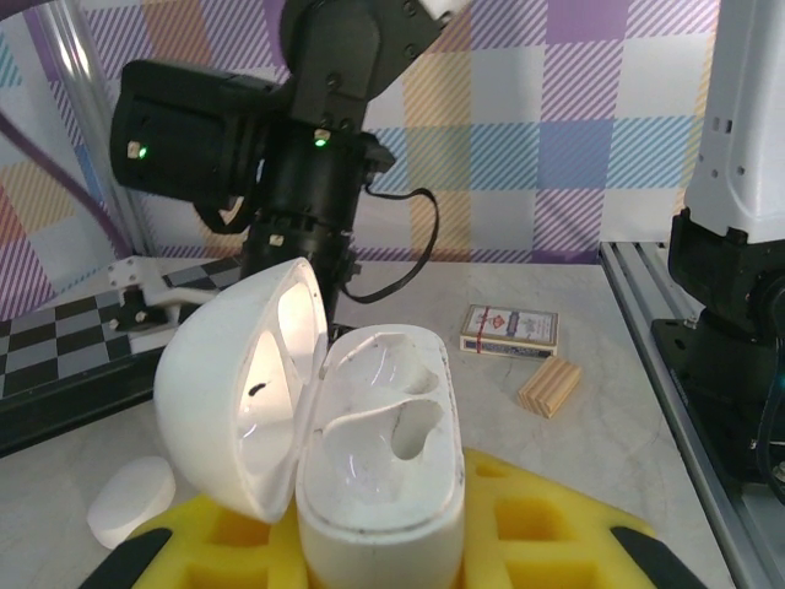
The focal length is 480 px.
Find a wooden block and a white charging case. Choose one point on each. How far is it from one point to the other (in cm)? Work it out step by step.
Wooden block: pixel (557, 377), depth ~ 39.6 cm
White charging case: pixel (268, 417), depth ~ 6.2 cm
Offset across the image ~ 16.5 cm
Depth offset = 39.6 - 6.2 = 33.4 cm
Straight-line distance = sqrt(offset across the image**2 + depth offset**2) = sqrt(16.5**2 + 33.4**2) = 37.3 cm
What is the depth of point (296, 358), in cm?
7.4
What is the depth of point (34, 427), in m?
0.391
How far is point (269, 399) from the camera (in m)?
0.064
